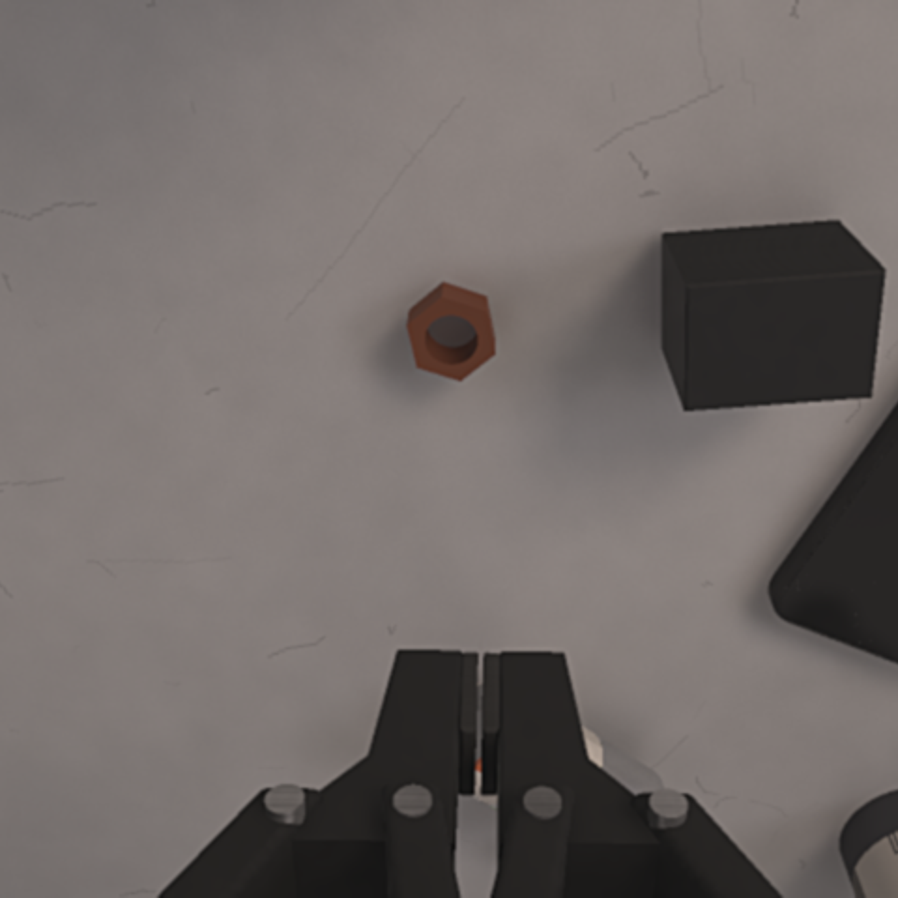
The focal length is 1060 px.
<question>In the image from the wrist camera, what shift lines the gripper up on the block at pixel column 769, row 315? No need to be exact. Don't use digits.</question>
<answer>right: six centimetres / up: two centimetres</answer>
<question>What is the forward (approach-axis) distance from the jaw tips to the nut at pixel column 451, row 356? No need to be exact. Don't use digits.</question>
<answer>eleven centimetres</answer>
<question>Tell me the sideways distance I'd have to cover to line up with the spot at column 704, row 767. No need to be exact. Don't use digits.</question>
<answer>right: seven centimetres</answer>
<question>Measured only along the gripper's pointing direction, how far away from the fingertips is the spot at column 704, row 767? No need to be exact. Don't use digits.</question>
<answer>twelve centimetres</answer>
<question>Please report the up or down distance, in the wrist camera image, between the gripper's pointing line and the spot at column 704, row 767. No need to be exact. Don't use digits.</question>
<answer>down: fourteen centimetres</answer>
